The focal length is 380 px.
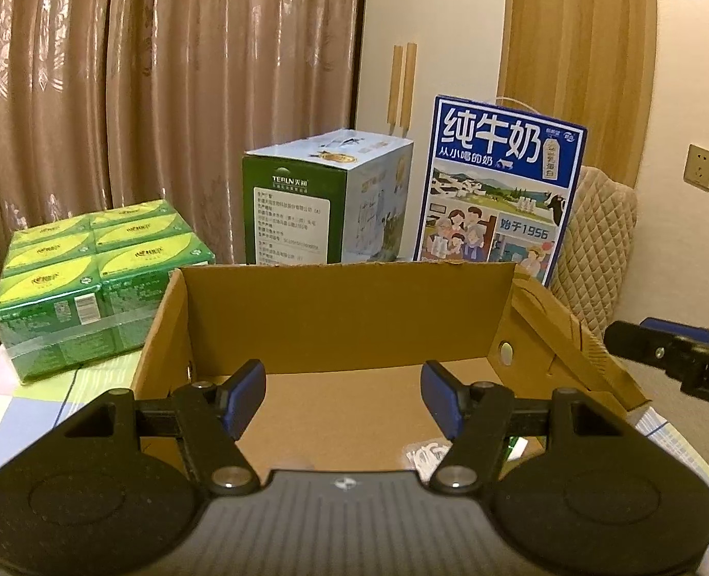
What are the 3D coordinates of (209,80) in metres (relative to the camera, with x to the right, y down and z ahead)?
(-0.483, -0.691, 1.082)

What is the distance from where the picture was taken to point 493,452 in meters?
0.068

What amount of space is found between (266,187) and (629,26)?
2.816 feet

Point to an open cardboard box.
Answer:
[345,312]

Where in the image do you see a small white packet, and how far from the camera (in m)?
(424, 456), 0.312 m

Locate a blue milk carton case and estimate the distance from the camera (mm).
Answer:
[499, 189], 514 mm

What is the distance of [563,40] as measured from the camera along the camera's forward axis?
0.516m

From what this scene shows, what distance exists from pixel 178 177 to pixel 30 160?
0.625 meters

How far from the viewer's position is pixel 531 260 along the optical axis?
21.26 inches

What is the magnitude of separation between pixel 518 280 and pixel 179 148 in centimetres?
121.3

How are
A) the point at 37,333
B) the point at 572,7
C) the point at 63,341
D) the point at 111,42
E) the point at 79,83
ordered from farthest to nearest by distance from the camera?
the point at 79,83, the point at 111,42, the point at 572,7, the point at 63,341, the point at 37,333

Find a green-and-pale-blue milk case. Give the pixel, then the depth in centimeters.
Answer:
(324, 204), 37.3 centimeters

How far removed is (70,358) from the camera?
324mm

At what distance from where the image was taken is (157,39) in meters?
0.924

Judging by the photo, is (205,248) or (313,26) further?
(313,26)

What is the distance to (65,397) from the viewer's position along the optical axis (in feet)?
0.991

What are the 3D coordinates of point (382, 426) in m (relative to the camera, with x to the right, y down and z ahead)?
(0.026, 0.128, 0.339)

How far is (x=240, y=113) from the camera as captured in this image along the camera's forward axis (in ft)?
3.808

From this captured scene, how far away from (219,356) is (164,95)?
1099 mm

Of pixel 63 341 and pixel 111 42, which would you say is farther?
pixel 111 42

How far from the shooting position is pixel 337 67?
1182 millimetres
